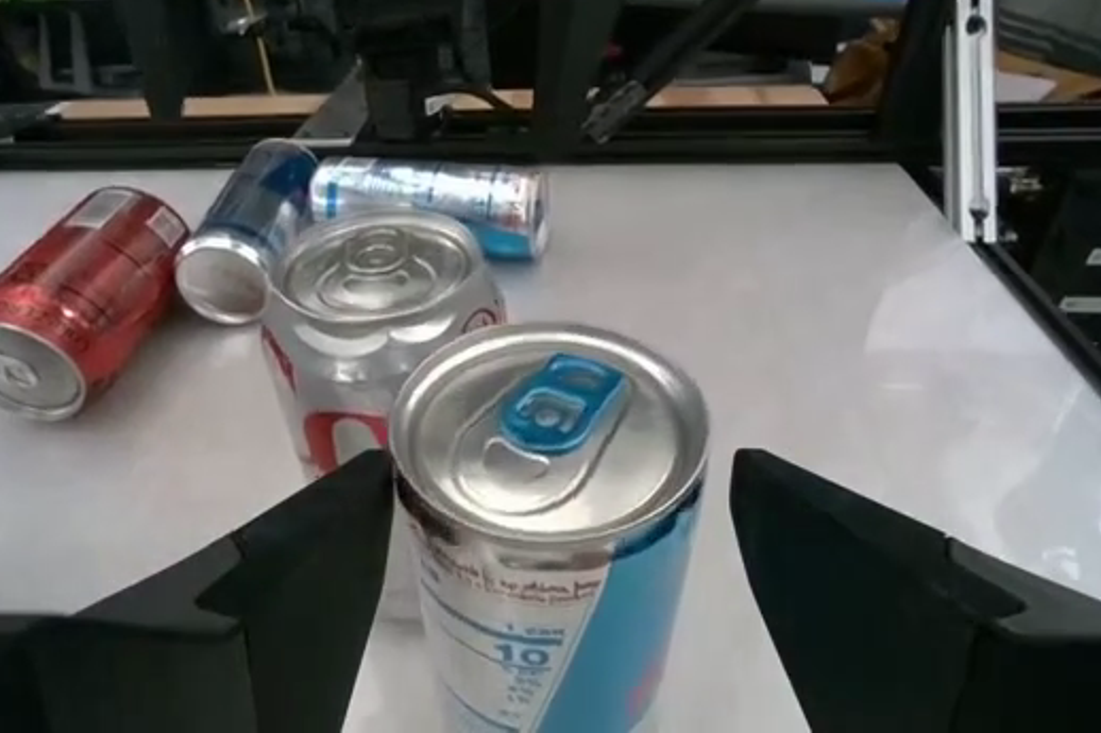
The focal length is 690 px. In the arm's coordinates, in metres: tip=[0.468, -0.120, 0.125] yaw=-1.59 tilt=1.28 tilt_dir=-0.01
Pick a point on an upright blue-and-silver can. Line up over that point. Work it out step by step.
Upright blue-and-silver can: at (540, 508)
Where the gripper would land: (558, 477)
Error right in the picture ≈ -0.003 m
Error up in the picture ≈ -0.012 m
Picture right, in the arm's axes = (cos(yaw), sin(yaw)) = (cos(-1.59), sin(-1.59)) = (-0.019, -1.000)
Picture up, in the arm's axes = (-sin(yaw), cos(yaw)) = (1.000, -0.019)
Move = error right × picture right + error up × picture up = -0.003 × (-0.019, -1.000) + (-0.012) × (1.000, -0.019) = (-0.012, 0.003) m
New position = tip + move = (0.468, -0.120) + (-0.012, 0.003) = (0.456, -0.117) m
Distance to move = √((-0.012)² + 0.003²) = 0.012 m
Lined up before moving (within 0.02 m)? 0.012 < 0.02, so yes
